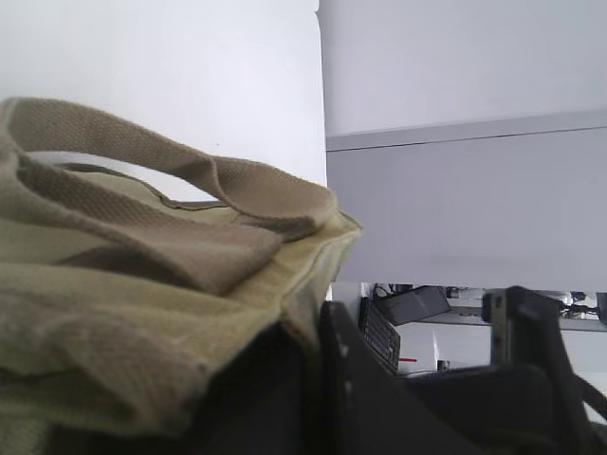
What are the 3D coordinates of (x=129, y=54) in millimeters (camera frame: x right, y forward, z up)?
(-127, 342, 114)

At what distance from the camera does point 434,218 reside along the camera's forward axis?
1052 millimetres

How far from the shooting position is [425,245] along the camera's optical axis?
1067mm

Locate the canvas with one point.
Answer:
[143,313]

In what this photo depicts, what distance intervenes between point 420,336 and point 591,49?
1103mm

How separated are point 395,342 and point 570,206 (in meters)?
0.672

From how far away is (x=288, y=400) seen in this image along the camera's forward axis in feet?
0.245

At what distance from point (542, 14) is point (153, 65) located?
0.519 m

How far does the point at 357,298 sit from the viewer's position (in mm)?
1219

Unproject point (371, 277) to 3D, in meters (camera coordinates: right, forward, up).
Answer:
(0.164, 1.128, -0.159)

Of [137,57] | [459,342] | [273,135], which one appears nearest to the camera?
[137,57]

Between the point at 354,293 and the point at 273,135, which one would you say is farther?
the point at 354,293

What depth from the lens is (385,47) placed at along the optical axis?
695 mm

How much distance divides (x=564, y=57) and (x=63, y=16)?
59.2 cm

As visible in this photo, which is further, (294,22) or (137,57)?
(294,22)

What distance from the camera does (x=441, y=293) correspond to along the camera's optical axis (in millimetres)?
1429

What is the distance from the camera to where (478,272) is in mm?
1023

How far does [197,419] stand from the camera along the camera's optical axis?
6.8cm
